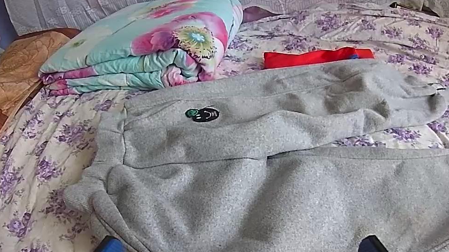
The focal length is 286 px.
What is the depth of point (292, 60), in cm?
56.1
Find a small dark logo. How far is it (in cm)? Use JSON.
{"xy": [201, 115], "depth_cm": 40.9}
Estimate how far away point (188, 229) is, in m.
0.269
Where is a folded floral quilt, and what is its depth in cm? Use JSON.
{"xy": [149, 50], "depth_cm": 51.0}
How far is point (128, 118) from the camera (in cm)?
38.4
